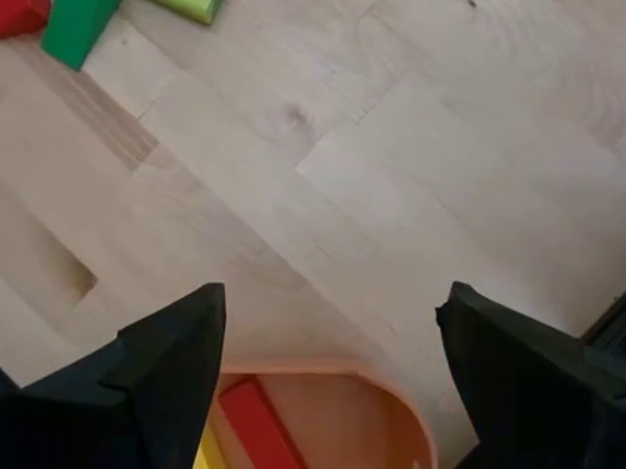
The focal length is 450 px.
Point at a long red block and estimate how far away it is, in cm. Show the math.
Pixel: (246, 406)
Edge pixels: (242, 442), (279, 421)
Apparent span = sqrt((279 - 242)^2 + (442 - 421)^2) = 43 px
Actual span ≈ 2.6 cm
Distance from the camera = focal length * actual span / apparent span = 450 * 2.6 / 43 = 27.2 cm
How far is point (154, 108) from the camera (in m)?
0.30
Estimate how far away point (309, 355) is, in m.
0.29
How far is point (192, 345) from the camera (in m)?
0.08
